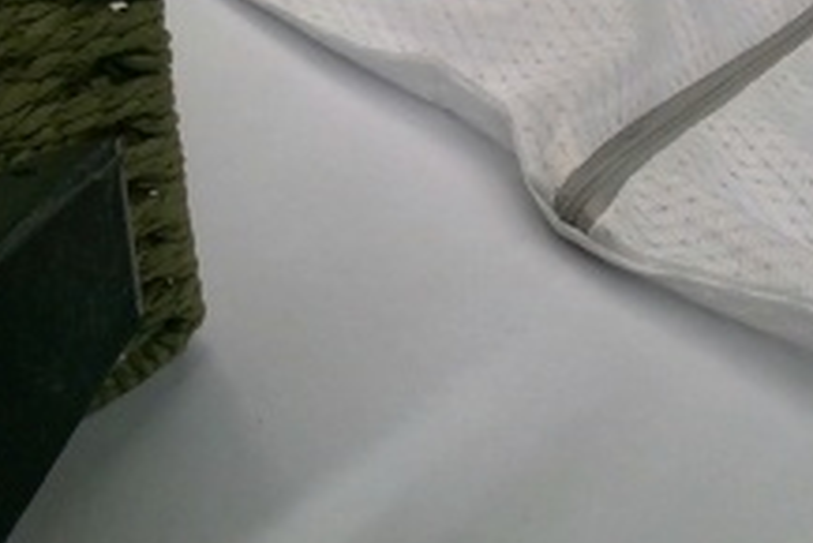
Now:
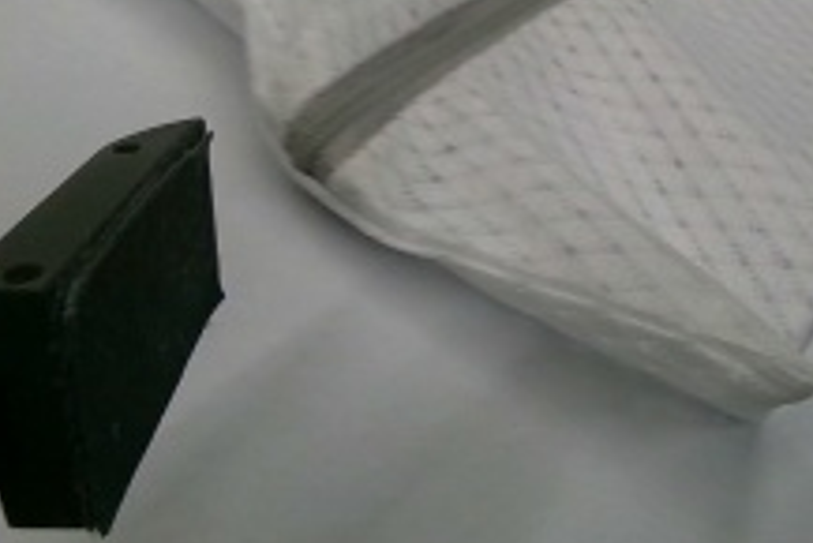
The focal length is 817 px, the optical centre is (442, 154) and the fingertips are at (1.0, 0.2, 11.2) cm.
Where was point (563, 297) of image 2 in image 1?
[766, 297]
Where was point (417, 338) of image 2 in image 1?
[660, 336]
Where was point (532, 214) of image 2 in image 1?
[737, 245]
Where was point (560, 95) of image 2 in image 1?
[725, 177]
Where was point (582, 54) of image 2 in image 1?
[735, 148]
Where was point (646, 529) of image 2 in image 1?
out of view
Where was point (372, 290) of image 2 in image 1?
[621, 304]
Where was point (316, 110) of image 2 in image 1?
[575, 181]
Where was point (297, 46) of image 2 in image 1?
[556, 139]
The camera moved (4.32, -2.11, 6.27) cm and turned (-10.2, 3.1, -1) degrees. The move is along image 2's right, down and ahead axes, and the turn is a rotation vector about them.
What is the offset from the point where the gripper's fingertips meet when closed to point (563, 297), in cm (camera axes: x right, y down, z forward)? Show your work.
Same point in image 1: (766, 297)
Lens distortion: small
Corrected for the turn = (766, 297) rotated by (10.2, -3.1, 1) degrees = (710, 154)
Parallax in x = 710 - 563 = 147 px
Pixels from centre = 710 - 442 = 268 px
Depth = (focal length * move right - pixels from centre * move ahead) / parallax = (817 * 4.32 - 268 * 6.27) / 147 = (3529.44 - 1680.36) / 147 = 1849.08 / 147 = 12.6 cm
Right of the camera = (x - centre x) * depth / focal length = (563 - 442) * 12.6 / 817 = 1.9 cm
Down from the camera = (y - centre y) * depth / focal length = (297 - 154) * 12.6 / 817 = 2.2 cm
Offset = (right, down, depth) - fingertips = (1.9, 2.2, 12.6) - (1.0, 0.2, 11.2) = (0.9, 2.0, 1.4) cm
Would closing now pinch that exact spot? no
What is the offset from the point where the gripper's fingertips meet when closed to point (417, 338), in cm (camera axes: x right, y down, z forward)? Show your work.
Same point in image 1: (660, 336)
Lens distortion: small
Corrected for the turn = (660, 336) rotated by (10.2, -3.1, 1) degrees = (607, 190)
Parallax in x = 607 - 417 = 190 px
Pixels from centre = 607 - 442 = 165 px
Depth = (focal length * move right - pixels from centre * move ahead) / parallax = (817 * 4.32 - 165 * 6.27) / 190 = (3529.44 - 1034.55) / 190 = 2494.89 / 190 = 13.1 cm
Right of the camera = (x - centre x) * depth / focal length = (417 - 442) * 13.1 / 817 = -0.4 cm
Down from the camera = (y - centre y) * depth / focal length = (338 - 154) * 13.1 / 817 = 3.0 cm
Offset = (right, down, depth) - fingertips = (-0.4, 3.0, 13.1) - (1.0, 0.2, 11.2) = (-1.4, 2.8, 1.9) cm
Would closing now pinch that exact spot? no
